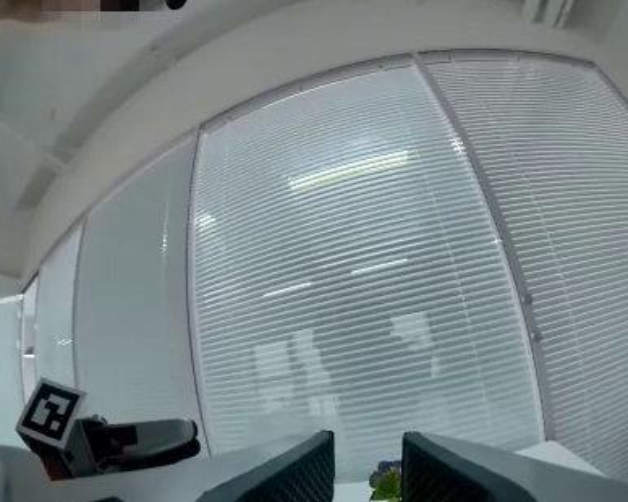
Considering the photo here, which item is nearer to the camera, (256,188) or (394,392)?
(394,392)

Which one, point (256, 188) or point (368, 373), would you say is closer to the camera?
point (368, 373)

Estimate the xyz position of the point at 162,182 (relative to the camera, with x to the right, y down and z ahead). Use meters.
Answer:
(-0.739, -0.353, 1.178)

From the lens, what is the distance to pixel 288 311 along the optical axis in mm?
736

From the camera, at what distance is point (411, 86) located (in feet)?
2.96

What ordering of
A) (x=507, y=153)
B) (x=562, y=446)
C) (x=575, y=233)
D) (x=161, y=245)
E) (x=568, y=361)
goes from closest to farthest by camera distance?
(x=562, y=446) < (x=568, y=361) < (x=575, y=233) < (x=507, y=153) < (x=161, y=245)

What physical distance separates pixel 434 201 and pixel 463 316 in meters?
0.36

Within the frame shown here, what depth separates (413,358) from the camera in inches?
22.31

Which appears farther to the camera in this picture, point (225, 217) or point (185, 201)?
point (185, 201)

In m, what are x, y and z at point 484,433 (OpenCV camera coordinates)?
(0.439, 0.474, 0.422)

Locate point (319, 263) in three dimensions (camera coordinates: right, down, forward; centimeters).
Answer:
(1.6, 3.6, 75.6)

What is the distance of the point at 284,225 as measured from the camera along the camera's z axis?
84.6cm

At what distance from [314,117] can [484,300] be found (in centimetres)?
92.6

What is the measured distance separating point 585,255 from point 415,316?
59.5 cm

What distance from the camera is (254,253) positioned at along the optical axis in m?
0.85

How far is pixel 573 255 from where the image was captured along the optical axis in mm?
488

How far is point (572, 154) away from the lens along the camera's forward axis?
585 millimetres

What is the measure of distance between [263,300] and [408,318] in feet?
1.49

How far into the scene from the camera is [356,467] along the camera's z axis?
0.51 metres

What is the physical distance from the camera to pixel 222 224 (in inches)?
37.19

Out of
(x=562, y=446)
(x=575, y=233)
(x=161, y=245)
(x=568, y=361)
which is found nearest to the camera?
(x=562, y=446)

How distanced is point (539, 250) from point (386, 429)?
0.70 metres

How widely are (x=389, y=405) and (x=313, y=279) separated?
0.43 meters
